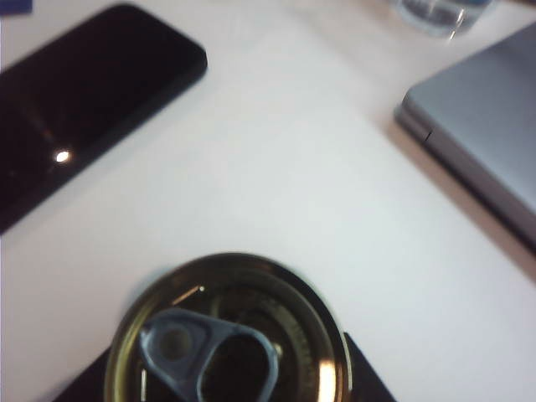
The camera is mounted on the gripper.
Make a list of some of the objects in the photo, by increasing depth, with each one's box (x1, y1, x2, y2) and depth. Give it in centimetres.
- dark blue object: [139, 308, 278, 402], 8.4 cm
- gray laptop: [396, 23, 536, 251], 19.4 cm
- black smartphone: [0, 4, 207, 234], 20.1 cm

